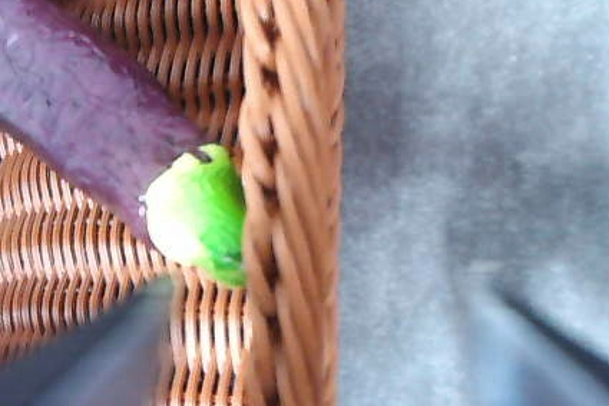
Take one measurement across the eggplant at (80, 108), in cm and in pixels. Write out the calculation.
True size: about 3.3 cm
Opposite edges: (44, 159), (122, 51)
Size in the image = sqrt((122 - 44)^2 + (159 - 51)^2) = 133 px
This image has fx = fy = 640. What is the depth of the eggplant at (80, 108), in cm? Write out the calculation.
Distance = focal length * true size / size in the image = 640 * 3.3 / 133 = 15.9 cm
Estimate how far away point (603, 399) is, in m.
0.086
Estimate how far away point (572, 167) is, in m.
0.150
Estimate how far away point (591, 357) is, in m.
0.098
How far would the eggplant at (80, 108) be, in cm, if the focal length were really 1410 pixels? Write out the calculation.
Distance = focal length * true size / size in the image = 1410 * 3.3 / 133 = 35.0 cm
